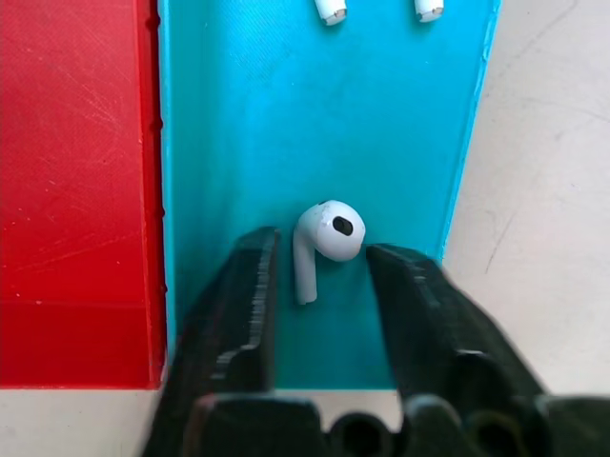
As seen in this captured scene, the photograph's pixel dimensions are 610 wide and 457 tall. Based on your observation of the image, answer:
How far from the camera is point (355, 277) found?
104 millimetres

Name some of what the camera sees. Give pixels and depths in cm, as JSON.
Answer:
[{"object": "blue tray", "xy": [238, 143], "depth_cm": 9.7}]

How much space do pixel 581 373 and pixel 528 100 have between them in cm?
10.0

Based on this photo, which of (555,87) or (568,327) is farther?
(568,327)

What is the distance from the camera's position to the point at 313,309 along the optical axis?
0.341ft

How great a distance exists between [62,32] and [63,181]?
3.5cm

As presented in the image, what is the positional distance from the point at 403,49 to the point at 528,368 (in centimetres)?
7.6

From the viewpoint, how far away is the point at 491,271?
11.7cm

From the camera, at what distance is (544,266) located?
0.390 feet

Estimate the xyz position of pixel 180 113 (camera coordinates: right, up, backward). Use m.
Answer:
(-0.022, 0.021, -0.070)

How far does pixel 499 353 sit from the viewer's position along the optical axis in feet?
0.205

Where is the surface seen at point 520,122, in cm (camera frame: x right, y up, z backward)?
(6.1, 2.9, -10.4)

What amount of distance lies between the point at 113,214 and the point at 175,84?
0.048 metres

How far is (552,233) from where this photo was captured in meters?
0.116

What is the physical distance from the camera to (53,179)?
95mm

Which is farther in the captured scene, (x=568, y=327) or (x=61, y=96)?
(x=568, y=327)

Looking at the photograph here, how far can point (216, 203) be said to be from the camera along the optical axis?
101 millimetres
